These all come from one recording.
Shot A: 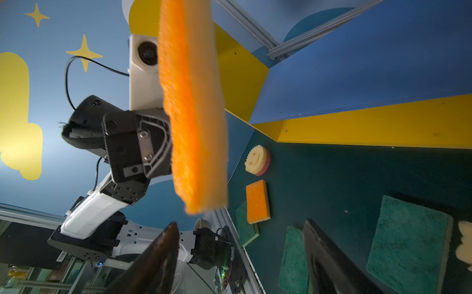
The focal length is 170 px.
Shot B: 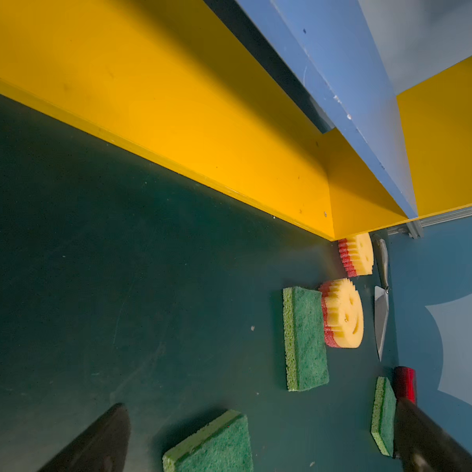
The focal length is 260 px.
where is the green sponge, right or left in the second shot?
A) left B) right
B)
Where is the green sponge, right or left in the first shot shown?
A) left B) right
B)
